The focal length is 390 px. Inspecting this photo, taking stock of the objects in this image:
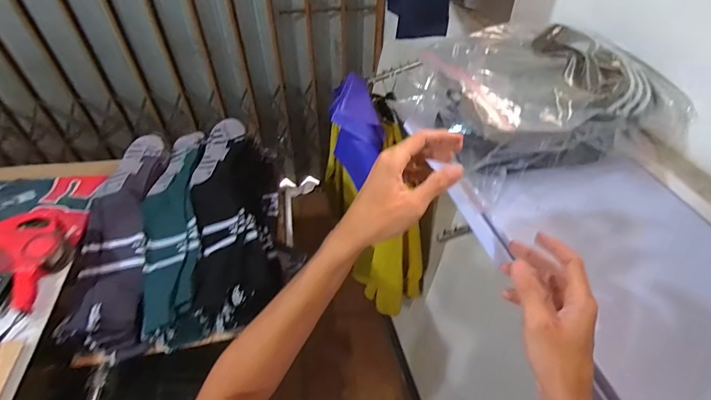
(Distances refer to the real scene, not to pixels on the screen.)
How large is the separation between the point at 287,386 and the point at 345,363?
0.799 ft

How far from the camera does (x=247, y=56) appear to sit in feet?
5.74

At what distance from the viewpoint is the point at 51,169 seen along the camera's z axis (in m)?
1.20

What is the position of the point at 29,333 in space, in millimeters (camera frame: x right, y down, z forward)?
(-561, 230, 701)

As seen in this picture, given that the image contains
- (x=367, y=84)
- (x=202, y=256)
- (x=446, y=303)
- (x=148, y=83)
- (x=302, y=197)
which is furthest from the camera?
(x=302, y=197)

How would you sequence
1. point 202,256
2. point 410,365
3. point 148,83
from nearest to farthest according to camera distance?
point 202,256 → point 410,365 → point 148,83

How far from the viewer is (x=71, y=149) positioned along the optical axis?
6.353 feet

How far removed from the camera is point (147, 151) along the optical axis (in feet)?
3.28

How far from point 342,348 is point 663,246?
1.34m

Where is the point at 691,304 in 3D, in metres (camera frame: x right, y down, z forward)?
(0.423, 0.131, 0.480)

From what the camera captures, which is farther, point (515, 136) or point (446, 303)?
point (446, 303)

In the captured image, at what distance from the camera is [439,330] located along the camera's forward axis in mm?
1325

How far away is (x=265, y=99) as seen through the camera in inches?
74.93

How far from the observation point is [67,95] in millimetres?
1750

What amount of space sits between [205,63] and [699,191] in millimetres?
1773

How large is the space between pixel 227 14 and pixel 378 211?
1.53 m

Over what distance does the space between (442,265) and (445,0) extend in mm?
813

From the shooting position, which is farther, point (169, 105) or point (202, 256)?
point (169, 105)

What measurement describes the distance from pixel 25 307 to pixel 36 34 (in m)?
1.37

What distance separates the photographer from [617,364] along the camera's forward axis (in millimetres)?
422

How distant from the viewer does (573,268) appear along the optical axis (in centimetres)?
37.8

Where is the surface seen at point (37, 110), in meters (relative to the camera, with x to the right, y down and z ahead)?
(-1.388, -0.393, 1.766)

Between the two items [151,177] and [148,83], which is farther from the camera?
[148,83]
